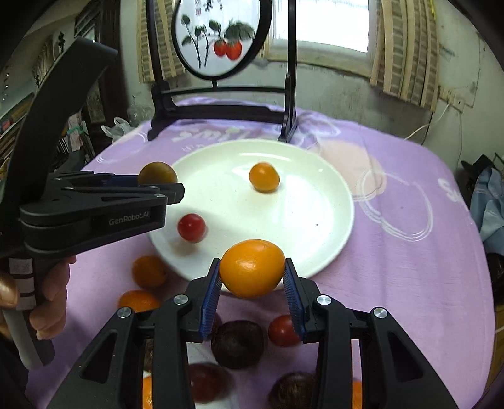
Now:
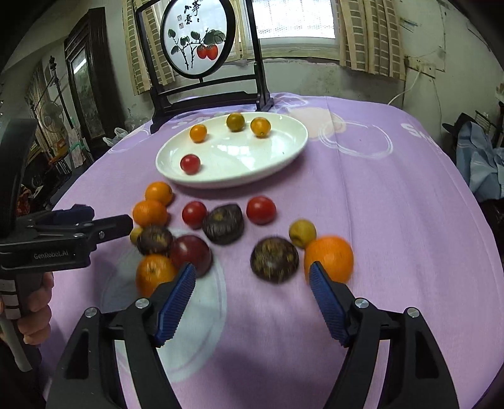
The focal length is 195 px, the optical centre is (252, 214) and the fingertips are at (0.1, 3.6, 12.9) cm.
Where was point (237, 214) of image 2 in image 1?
[257, 334]
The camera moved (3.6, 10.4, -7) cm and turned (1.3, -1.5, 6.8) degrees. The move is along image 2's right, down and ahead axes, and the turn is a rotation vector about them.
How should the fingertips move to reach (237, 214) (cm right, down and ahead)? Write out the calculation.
In image 1: (257, 334)
Lens distortion: too large to triangulate
Estimated depth ≈ 19.9 cm
Right of the camera = (x - centre x) · depth / focal length = (237 - 252) · 19.9 / 195 = -1.5 cm
Down from the camera = (y - centre y) · depth / focal length = (214 - 214) · 19.9 / 195 = 0.0 cm
Offset = (right, down, depth) - fingertips = (-1.5, 0.0, 19.9) - (0.1, 3.6, 12.9) = (-1.6, -3.6, 7.0) cm
Between the fingers? no
